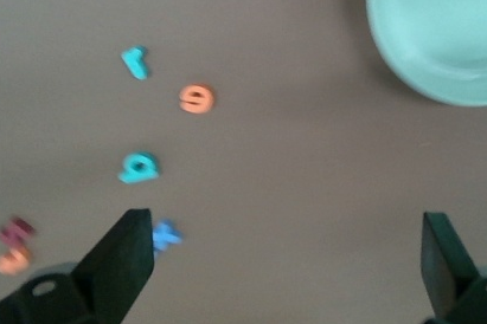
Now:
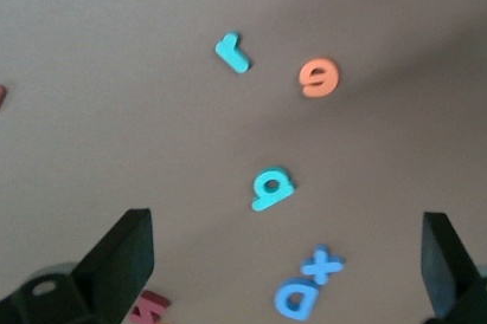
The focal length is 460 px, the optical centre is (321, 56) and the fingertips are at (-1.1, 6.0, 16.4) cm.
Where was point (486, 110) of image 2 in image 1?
[320, 155]
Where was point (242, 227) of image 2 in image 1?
[107, 190]
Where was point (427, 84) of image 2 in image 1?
[279, 126]
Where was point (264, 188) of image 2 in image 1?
[134, 167]
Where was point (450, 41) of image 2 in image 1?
[304, 100]
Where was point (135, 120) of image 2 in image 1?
[45, 87]
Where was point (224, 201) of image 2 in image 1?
[98, 167]
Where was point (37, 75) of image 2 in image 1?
out of view
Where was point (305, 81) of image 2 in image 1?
[185, 98]
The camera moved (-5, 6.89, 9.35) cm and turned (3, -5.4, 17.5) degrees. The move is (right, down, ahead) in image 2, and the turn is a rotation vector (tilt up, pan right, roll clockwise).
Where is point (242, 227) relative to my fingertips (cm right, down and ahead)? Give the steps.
In image 1: (107, 190)
Lens distortion: small
Corrected for the turn = (107, 190) rotated by (-3, 5.4, -17.5) degrees = (206, 262)
Shift in x = 206 - 242 = -36 px
Pixels from centre = 206 - 321 = -115 px
Depth = (focal length * move right - pixels from centre * move ahead) / shift = (460 * (-5) - (-115) * 9.35) / (-36) = (-2300 - (-1075.25)) / (-36) = -1224.75 / (-36) = 34.0 cm
Right of the camera = (x - centre x) * depth / focal length = (242 - 321) * 34.0 / 460 = -5.8 cm
Down from the camera = (y - centre y) * depth / focal length = (227 - 56) * 34.0 / 460 = 12.6 cm
From the fingertips = (right, down, depth) - fingertips = (-5.8, 12.6, 34.0) - (-1.1, 6.0, 16.4) = (-4.7, 6.6, 17.6) cm
Between the fingers? no
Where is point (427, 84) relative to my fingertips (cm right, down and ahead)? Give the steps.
In image 1: (279, 126)
Lens distortion: small
Corrected for the turn = (279, 126) rotated by (-3, 5.4, -17.5) degrees = (348, 153)
Shift in x = 348 - 427 = -79 px
Pixels from centre = 348 - 321 = 27 px
Depth = (focal length * move right - pixels from centre * move ahead) / shift = (460 * (-5) - 27 * 9.35) / (-79) = (-2300 - 252.45) / (-79) = -2552.45 / (-79) = 32.3 cm
Right of the camera = (x - centre x) * depth / focal length = (427 - 321) * 32.3 / 460 = 7.4 cm
Down from the camera = (y - centre y) * depth / focal length = (84 - 56) * 32.3 / 460 = 2.0 cm
From the fingertips = (right, down, depth) - fingertips = (7.4, 2.0, 32.3) - (-1.1, 6.0, 16.4) = (8.5, -4.0, 15.9) cm
Between the fingers? no
